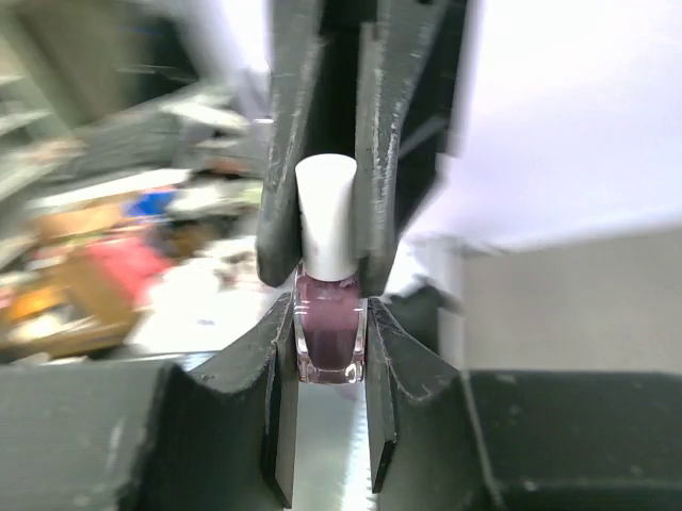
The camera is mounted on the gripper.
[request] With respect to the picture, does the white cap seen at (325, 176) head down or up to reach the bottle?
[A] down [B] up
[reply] A
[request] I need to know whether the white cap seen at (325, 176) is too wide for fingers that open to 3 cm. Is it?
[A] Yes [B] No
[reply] B
